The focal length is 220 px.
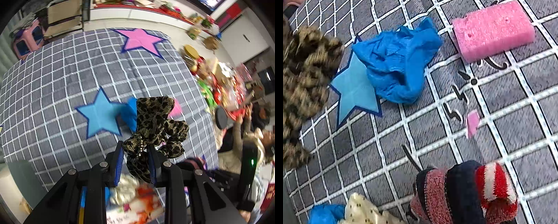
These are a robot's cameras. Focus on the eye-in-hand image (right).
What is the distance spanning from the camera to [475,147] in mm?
192

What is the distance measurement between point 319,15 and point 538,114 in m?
0.443

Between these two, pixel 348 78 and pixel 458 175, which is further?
pixel 348 78

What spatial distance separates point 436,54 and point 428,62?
0.015 m

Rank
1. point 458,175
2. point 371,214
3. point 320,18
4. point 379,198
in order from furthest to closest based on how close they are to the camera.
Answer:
1. point 320,18
2. point 379,198
3. point 371,214
4. point 458,175

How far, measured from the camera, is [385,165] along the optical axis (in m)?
0.241

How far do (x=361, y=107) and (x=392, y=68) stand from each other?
0.302ft

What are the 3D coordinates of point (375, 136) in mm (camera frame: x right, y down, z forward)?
(-53, 27, 255)

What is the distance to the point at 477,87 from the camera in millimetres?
202

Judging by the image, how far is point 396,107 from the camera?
24.6 cm

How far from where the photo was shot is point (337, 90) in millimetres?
308

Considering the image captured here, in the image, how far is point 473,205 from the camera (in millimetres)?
77

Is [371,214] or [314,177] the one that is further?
[314,177]

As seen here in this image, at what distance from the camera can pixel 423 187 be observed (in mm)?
92

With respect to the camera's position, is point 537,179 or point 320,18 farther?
point 320,18

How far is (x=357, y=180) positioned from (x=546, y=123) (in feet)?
0.738

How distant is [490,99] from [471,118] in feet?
0.080

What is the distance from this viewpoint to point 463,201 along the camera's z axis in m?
0.078

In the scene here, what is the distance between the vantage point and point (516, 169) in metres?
0.171

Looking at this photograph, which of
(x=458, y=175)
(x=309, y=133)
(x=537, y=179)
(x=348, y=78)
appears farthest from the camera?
(x=309, y=133)

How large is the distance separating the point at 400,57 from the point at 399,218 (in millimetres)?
167

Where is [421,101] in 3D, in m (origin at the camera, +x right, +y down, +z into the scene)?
(0.001, -0.011, 0.230)

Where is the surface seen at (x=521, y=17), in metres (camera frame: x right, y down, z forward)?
(0.085, -0.091, 0.173)
